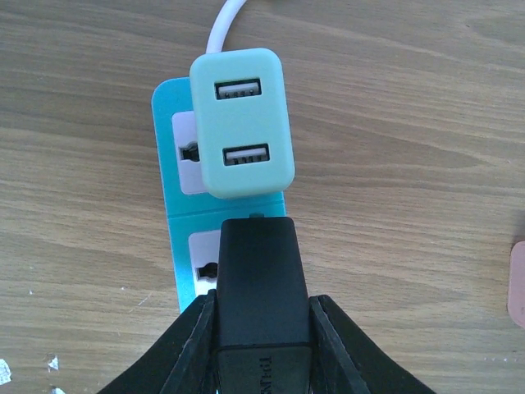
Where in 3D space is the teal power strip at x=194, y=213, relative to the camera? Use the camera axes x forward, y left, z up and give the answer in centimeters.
(12.2, 2.5, -0.5)
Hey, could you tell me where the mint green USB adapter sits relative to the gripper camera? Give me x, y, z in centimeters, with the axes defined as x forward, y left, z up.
(8.1, 0.6, 2.9)
